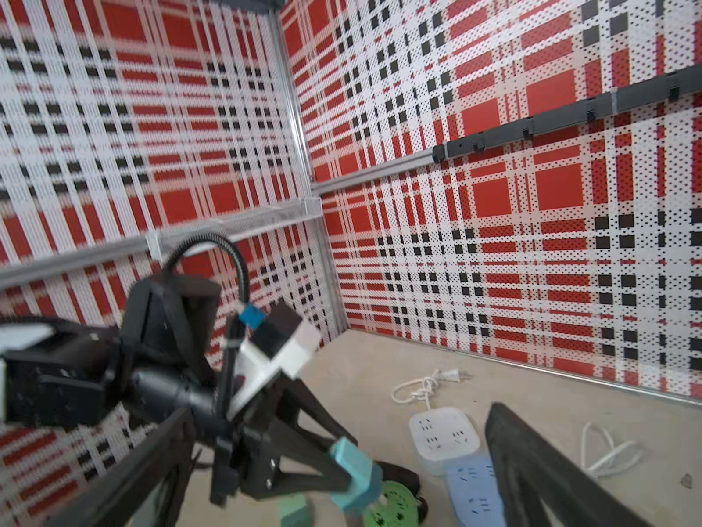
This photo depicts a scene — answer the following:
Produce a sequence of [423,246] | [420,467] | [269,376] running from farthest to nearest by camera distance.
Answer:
[423,246], [420,467], [269,376]

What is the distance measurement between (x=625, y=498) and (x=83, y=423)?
0.594 meters

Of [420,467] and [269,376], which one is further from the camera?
[420,467]

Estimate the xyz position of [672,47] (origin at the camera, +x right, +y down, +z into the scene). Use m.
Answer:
(0.437, -0.277, 0.416)

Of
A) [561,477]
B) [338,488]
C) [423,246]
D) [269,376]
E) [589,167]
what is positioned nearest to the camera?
[561,477]

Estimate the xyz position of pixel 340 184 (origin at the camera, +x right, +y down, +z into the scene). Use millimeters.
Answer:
(-32, -214, 848)

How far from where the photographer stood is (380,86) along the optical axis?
27.91 inches

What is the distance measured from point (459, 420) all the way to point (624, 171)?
46.3 centimetres

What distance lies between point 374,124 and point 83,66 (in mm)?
624

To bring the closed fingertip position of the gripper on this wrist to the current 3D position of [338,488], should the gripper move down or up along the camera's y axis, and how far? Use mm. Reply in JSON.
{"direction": "down", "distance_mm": 121}

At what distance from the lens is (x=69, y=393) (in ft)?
0.741

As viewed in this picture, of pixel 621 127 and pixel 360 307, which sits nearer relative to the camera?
pixel 621 127

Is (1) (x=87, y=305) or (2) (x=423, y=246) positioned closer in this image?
(1) (x=87, y=305)

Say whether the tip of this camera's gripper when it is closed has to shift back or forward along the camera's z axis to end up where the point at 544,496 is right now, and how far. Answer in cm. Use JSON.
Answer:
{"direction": "back", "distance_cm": 2.1}

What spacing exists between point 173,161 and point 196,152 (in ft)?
0.198

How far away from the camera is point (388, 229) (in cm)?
82.8

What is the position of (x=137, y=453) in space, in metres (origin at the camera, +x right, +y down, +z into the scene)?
(-0.053, 0.044, 0.071)

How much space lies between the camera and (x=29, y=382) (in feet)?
0.733

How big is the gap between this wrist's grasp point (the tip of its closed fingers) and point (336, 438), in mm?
216

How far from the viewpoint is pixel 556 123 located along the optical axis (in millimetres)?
493

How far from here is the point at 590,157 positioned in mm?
512

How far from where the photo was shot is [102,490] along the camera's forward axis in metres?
0.061

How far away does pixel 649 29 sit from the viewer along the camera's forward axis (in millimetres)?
424

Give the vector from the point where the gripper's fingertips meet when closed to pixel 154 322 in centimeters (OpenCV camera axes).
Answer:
(-16.2, -0.2, 14.9)

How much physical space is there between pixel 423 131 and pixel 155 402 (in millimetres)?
671

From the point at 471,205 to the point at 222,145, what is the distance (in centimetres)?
63.6

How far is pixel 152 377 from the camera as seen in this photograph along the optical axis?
9.95 inches
